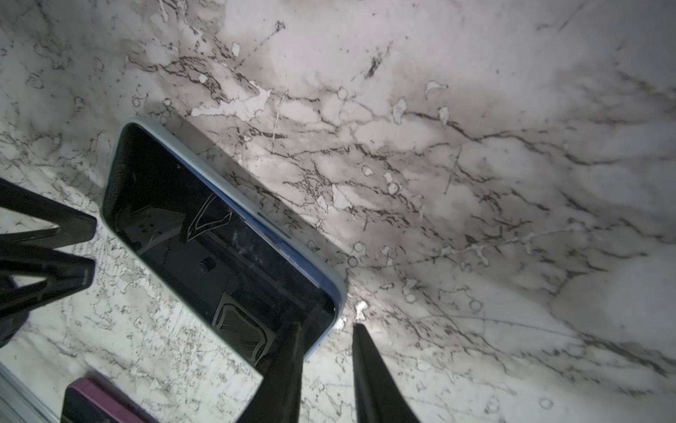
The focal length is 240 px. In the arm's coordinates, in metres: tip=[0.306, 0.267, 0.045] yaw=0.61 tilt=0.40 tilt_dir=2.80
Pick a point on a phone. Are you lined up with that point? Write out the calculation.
Phone: at (254, 282)
Where the gripper would land: (338, 303)
Offset right in the image ≈ -0.048 m
Offset up in the image ≈ 0.005 m
Image right, in the arm's axes = (cos(yaw), sin(yaw)) = (cos(0.61), sin(0.61)) = (0.820, 0.573)
Image up, in the arm's axes = (-sin(yaw), cos(yaw)) = (-0.573, 0.820)
Move = offset right * image right + offset up * image up = -0.048 * (0.820, 0.573) + 0.005 * (-0.573, 0.820) = (-0.042, -0.023) m
New position = tip + move = (0.306, 0.267) + (-0.042, -0.023) = (0.264, 0.244) m
Distance to move = sqrt((-0.042)^2 + (-0.023)^2) = 0.048 m
Lined up (within 0.02 m)? 0.048 >= 0.02, so no
